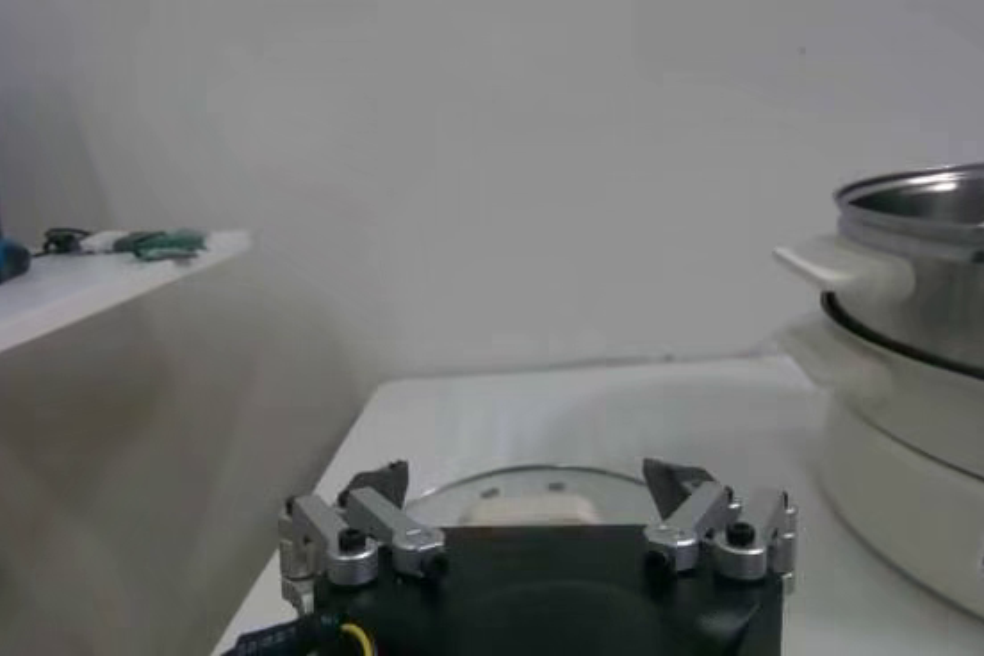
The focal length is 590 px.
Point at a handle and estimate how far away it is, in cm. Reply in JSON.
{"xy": [851, 270], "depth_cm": 31.5}
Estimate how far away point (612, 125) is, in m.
0.624
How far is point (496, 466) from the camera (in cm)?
52.3
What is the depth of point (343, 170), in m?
0.667
